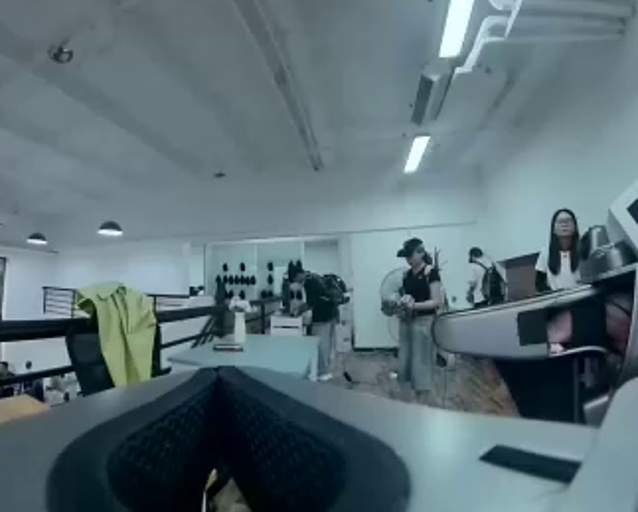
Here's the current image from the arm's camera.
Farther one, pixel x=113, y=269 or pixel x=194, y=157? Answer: Pixel x=113, y=269.
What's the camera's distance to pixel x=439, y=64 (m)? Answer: It's about 2.31 metres away.
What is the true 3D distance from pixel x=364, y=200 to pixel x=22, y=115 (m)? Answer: Estimated: 6.06 metres.
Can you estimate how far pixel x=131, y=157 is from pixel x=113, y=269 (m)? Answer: Somewhere around 2.81 metres.
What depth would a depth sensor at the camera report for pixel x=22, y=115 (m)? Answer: The depth is 2.51 metres.
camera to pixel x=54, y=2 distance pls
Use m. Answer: Looks like 1.33 metres.
